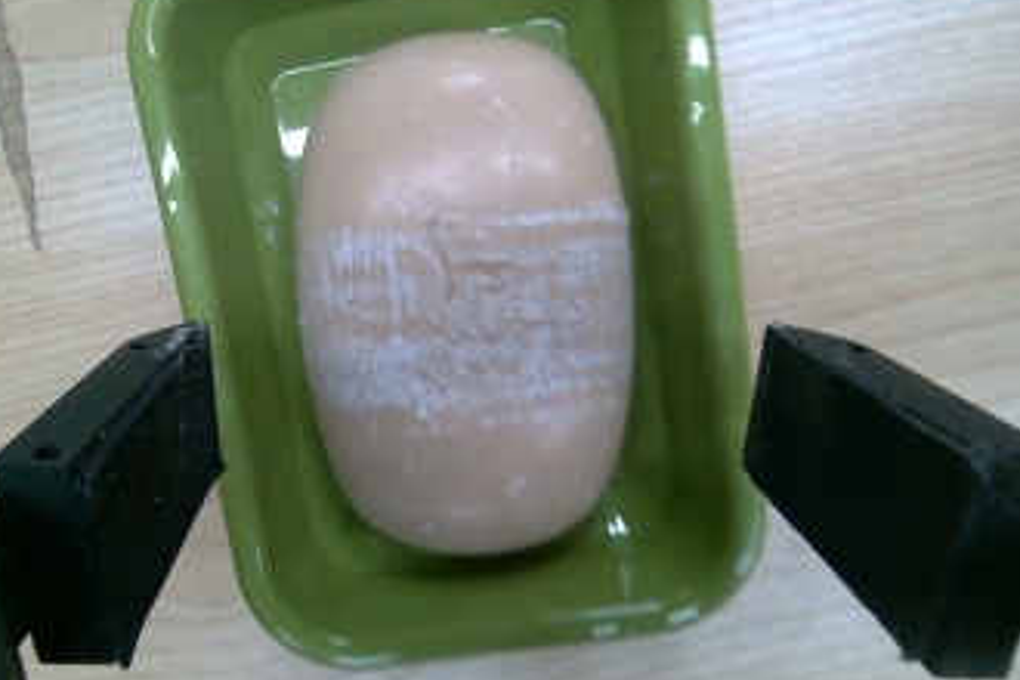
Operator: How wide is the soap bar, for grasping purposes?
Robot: 5.6 centimeters
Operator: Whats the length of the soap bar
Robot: 8.8 centimeters
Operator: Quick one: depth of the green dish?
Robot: 12.3 centimeters
